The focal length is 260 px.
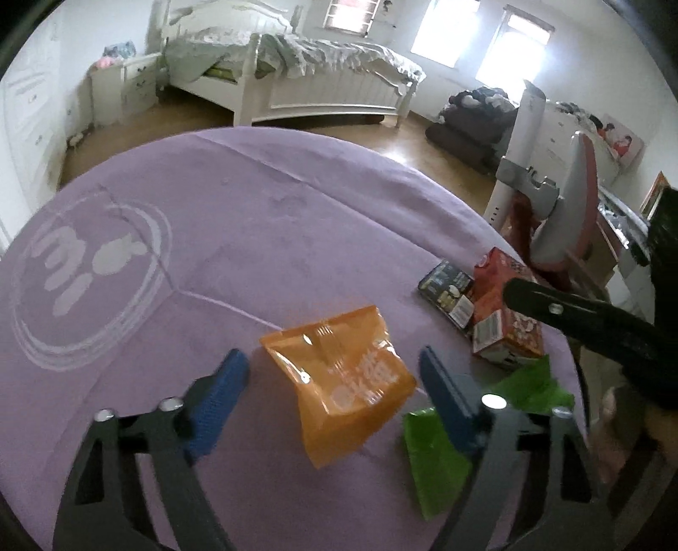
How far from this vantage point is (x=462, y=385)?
0.261ft

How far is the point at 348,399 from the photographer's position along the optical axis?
98 millimetres

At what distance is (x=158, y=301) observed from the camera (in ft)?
0.404

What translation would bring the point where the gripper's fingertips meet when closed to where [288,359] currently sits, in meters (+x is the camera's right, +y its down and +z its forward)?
(-0.020, -0.002, -0.021)

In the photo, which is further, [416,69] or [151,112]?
[416,69]

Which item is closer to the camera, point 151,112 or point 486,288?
point 486,288

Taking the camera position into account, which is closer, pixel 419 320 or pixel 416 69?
pixel 419 320

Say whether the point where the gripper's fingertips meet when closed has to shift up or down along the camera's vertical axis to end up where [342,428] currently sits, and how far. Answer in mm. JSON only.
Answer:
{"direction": "down", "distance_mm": 21}

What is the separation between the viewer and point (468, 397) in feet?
0.241

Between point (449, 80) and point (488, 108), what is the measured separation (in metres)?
0.979

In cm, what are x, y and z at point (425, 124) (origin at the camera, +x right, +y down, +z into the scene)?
(121.3, -213.0, 287.9)

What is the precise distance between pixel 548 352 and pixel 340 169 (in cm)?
27.5

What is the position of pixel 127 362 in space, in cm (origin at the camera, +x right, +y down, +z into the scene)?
(-10.5, 4.0, 9.8)

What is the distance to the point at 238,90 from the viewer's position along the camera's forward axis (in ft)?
3.650

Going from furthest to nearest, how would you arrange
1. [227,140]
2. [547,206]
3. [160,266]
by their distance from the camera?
1. [547,206]
2. [227,140]
3. [160,266]

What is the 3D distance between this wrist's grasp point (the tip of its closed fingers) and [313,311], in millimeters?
29

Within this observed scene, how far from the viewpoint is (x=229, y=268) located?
150 millimetres

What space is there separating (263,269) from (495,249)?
181 millimetres

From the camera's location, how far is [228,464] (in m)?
0.088

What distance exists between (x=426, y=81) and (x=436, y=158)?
162.5 centimetres

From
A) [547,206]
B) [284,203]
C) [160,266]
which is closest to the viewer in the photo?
[160,266]

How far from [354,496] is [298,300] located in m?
0.110

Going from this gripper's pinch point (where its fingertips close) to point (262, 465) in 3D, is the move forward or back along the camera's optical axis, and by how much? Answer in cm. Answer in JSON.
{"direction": "back", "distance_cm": 3.8}

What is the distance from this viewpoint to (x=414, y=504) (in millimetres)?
93

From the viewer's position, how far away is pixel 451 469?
0.348 feet

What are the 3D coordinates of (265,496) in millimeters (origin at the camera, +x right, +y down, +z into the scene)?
(-30, 92, 84)

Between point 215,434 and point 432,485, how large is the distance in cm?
11.0
